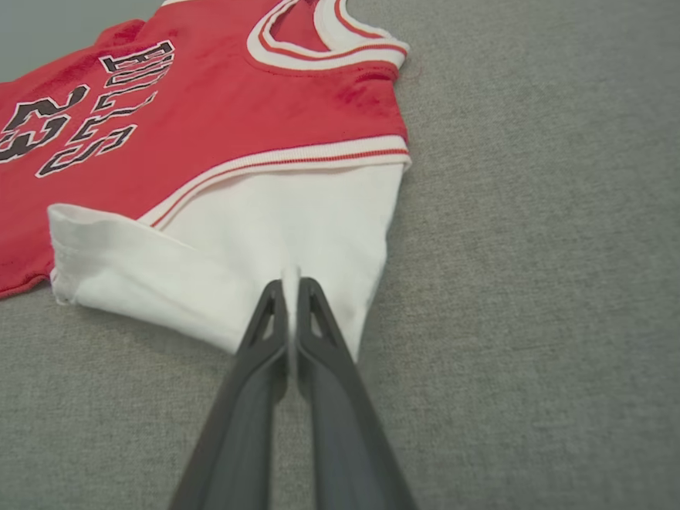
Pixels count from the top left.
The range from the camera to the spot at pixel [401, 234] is 14.5 centimetres.
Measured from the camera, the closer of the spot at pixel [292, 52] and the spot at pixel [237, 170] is the spot at pixel [237, 170].
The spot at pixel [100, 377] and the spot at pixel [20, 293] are 6.8 centimetres apart.
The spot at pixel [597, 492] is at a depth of 10.7 centimetres.
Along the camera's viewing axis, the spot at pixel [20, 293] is 15.7 centimetres out.
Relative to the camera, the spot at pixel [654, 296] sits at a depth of 12.5 centimetres.
